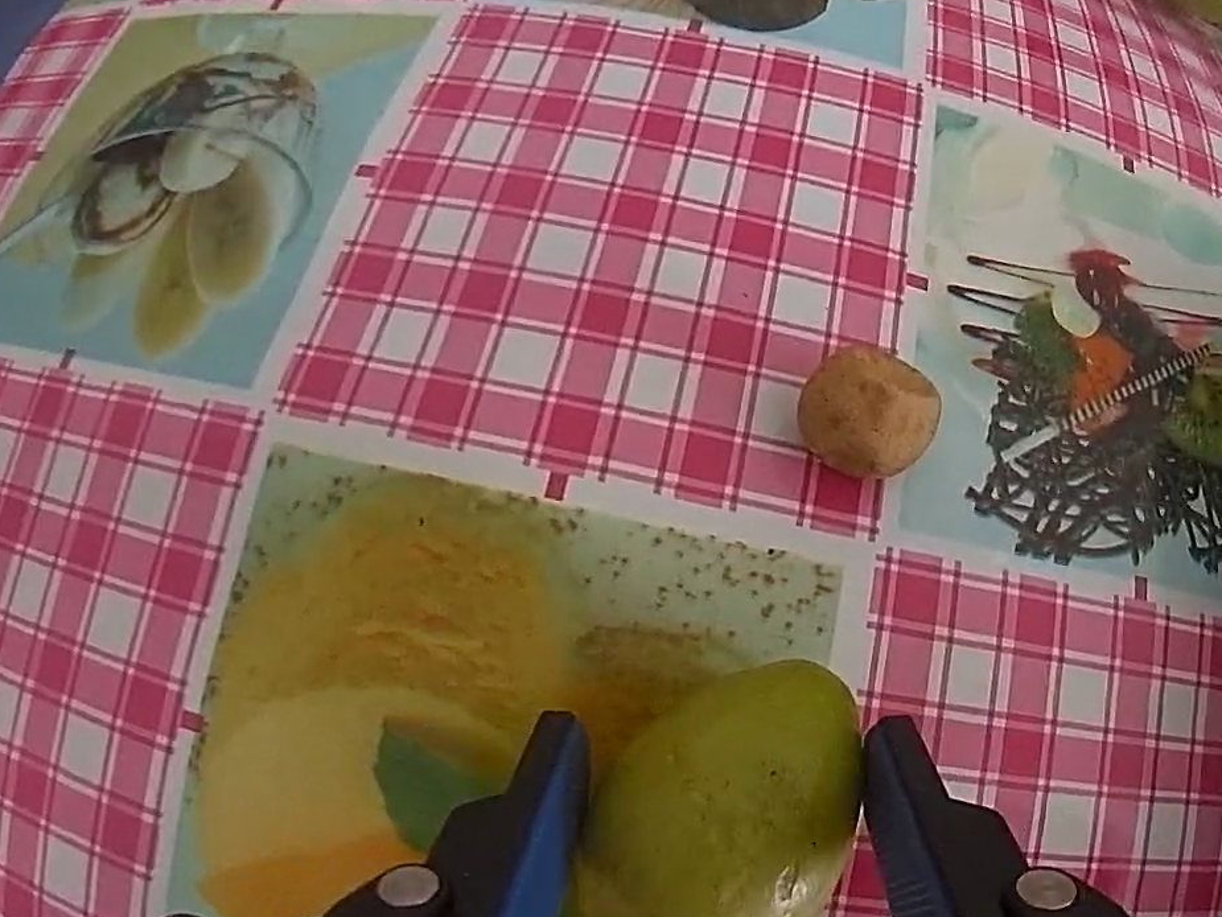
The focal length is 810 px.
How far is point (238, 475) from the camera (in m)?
0.14
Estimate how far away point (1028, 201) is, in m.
0.18
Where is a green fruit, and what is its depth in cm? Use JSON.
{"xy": [724, 839], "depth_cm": 10.2}
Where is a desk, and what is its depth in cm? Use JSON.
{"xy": [651, 225], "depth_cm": 16.6}
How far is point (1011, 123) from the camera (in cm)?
18.7
